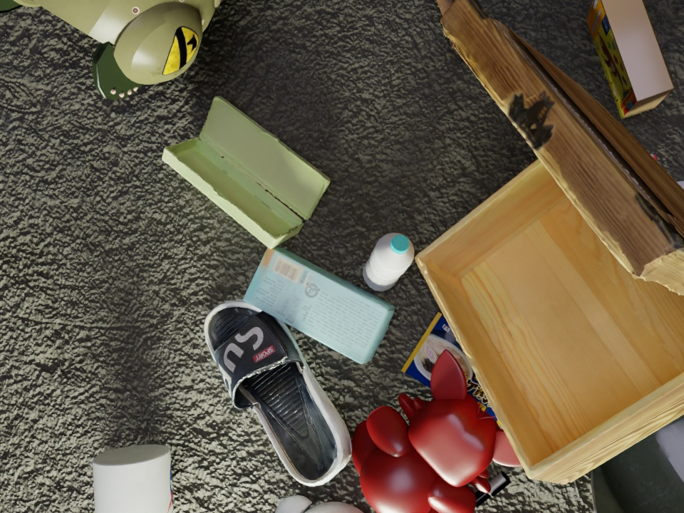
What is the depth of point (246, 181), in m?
0.764
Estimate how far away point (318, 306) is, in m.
0.778
